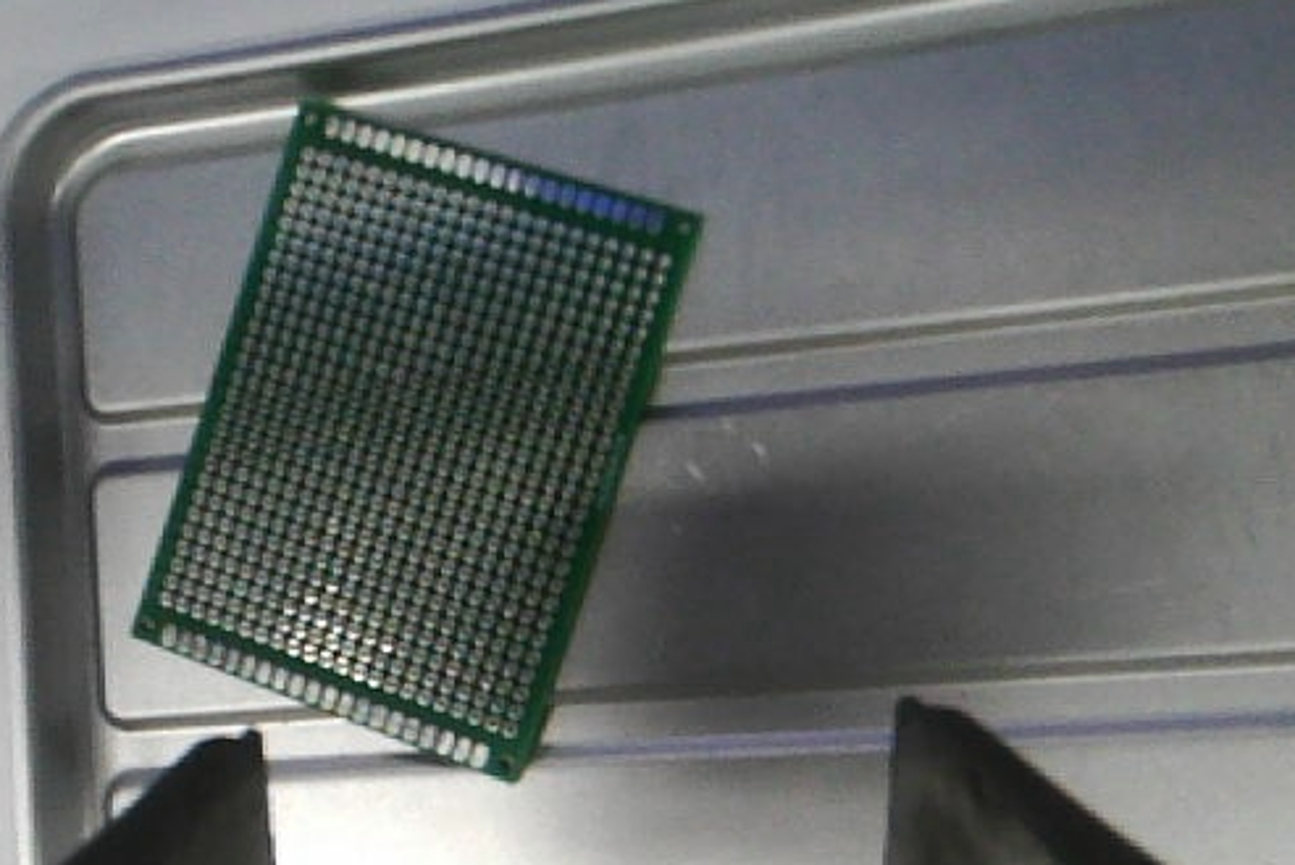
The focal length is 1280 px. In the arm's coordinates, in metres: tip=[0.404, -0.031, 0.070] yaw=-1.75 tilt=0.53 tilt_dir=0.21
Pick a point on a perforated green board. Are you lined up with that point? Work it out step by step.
Perforated green board: pixel (442, 361)
Where the gripper would land: (662, 760)
Error right in the picture ≈ -0.027 m
Error up in the picture ≈ 0.054 m
Picture right, in the arm's axes = (cos(yaw), sin(yaw)) = (cos(-1.75), sin(-1.75)) = (-0.178, -0.984)
Picture up, in the arm's axes = (-sin(yaw), cos(yaw)) = (0.984, -0.178)
Move = error right · picture right + error up · picture up = -0.027 · (-0.178, -0.984) + 0.054 · (0.984, -0.178) = (0.058, 0.017) m
Target = tip + move = (0.404, -0.031) + (0.058, 0.017) = (0.462, -0.014) m
Length of the move = √(0.058² + 0.017²) = 0.060 m
Lined up (within 0.02 m)? 0.060 ≥ 0.02, so no
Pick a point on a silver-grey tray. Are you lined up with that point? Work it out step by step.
Silver-grey tray: pixel (1025, 427)
Where the gripper would land: (662, 760)
Error right in the picture ≈ 0.048 m
Error up in the picture ≈ 0.040 m
Picture right, in the arm's axes = (cos(yaw), sin(yaw)) = (cos(-1.75), sin(-1.75)) = (-0.178, -0.984)
Picture up, in the arm's axes = (-sin(yaw), cos(yaw)) = (0.984, -0.178)
Move = error right · picture right + error up · picture up = 0.048 · (-0.178, -0.984) + 0.040 · (0.984, -0.178) = (0.031, -0.054) m
Target = tip + move = (0.404, -0.031) + (0.031, -0.054) = (0.435, -0.085) m
Length of the move = √(0.031² + (-0.054)²) = 0.062 m
Lined up (within 0.02 m)? 0.062 ≥ 0.02, so no
